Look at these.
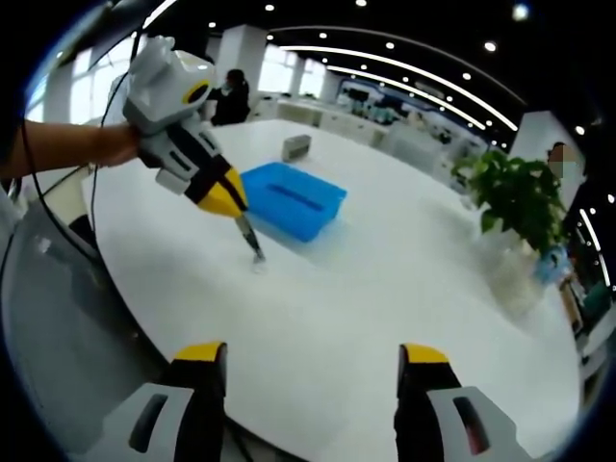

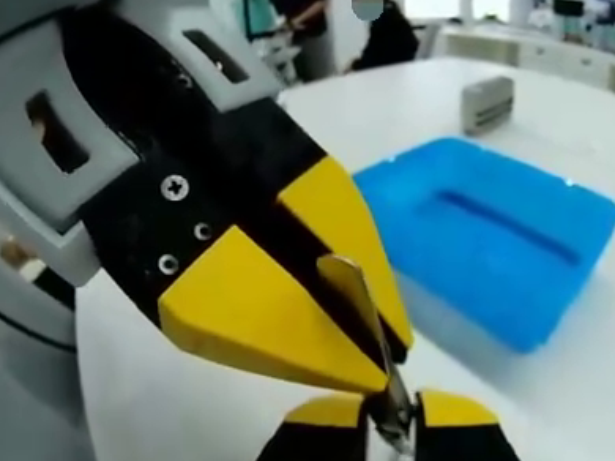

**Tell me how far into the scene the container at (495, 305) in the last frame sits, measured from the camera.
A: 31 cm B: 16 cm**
B

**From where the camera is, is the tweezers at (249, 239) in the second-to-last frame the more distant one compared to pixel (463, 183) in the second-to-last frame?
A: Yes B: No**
B

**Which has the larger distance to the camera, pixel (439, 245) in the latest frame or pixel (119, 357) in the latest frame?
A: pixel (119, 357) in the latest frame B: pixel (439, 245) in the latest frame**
A

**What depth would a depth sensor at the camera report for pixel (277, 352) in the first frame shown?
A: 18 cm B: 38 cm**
A

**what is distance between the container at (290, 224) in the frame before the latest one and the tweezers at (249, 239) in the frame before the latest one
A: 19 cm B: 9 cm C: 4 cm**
B

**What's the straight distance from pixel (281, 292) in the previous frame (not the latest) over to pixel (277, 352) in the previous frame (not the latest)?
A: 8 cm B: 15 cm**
A

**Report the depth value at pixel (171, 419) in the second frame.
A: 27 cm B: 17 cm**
B

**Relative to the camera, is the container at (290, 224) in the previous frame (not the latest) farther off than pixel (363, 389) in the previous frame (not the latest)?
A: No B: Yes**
B

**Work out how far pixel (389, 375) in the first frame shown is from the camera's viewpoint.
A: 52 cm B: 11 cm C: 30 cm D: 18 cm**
D

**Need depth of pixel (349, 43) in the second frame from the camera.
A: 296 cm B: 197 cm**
A

